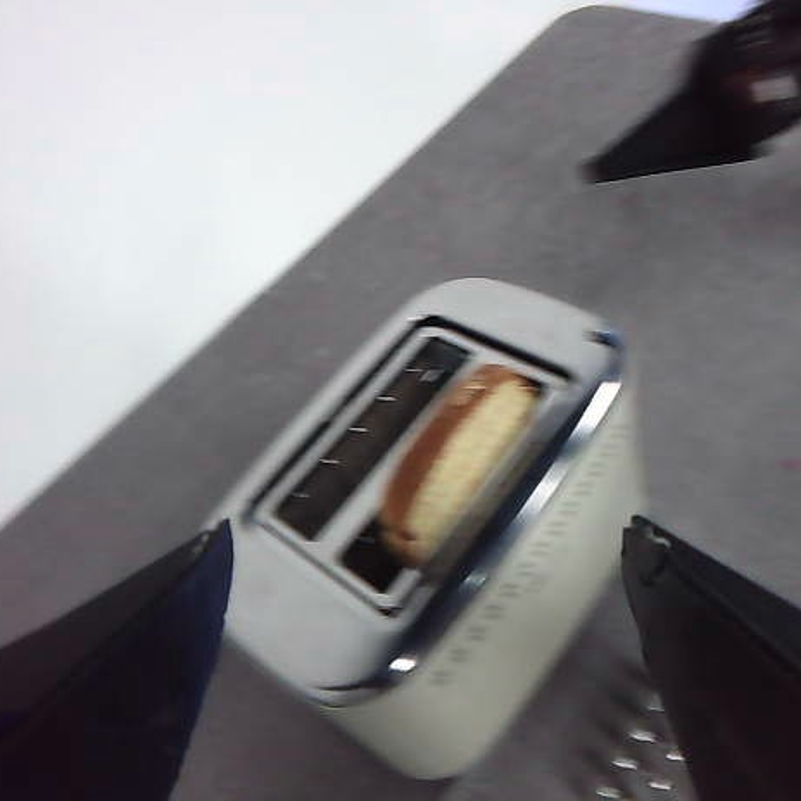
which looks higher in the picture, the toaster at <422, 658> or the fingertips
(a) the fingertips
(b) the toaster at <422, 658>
(a) the fingertips
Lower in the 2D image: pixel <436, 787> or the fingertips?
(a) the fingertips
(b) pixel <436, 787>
(b) pixel <436, 787>
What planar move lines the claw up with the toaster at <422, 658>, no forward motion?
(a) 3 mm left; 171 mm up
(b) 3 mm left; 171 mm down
(b) 3 mm left; 171 mm down
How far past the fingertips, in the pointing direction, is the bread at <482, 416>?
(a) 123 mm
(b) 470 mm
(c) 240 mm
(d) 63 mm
(c) 240 mm
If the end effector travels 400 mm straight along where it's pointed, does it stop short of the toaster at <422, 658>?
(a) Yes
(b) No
(b) No
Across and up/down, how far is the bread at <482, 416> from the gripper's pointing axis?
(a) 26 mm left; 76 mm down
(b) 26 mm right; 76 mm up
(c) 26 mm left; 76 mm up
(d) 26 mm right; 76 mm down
(d) 26 mm right; 76 mm down
